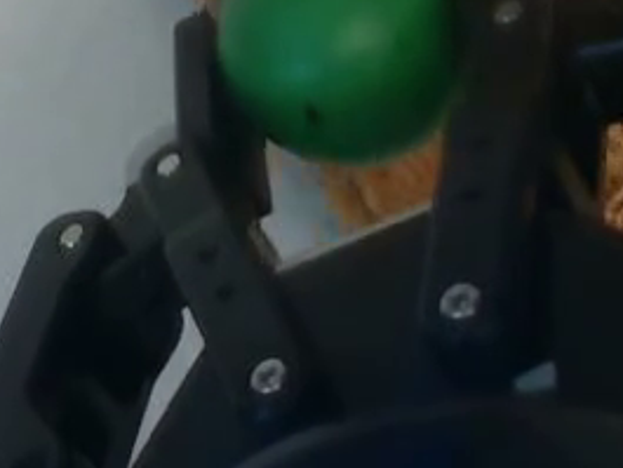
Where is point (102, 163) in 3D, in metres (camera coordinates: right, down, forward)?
(-0.059, -0.020, 0.402)

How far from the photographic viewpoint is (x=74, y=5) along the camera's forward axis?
37.3 cm

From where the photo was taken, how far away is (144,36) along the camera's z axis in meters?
0.38

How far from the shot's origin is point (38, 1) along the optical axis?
14.64 inches

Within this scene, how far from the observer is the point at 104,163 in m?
0.40

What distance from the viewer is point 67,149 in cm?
39.9

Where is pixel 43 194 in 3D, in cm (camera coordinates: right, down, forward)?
(-7.7, -1.2, 40.7)

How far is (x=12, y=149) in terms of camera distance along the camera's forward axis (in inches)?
15.66

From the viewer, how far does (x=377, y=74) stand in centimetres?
19.9

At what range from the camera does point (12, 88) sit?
386 millimetres

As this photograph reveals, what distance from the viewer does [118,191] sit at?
0.41 m
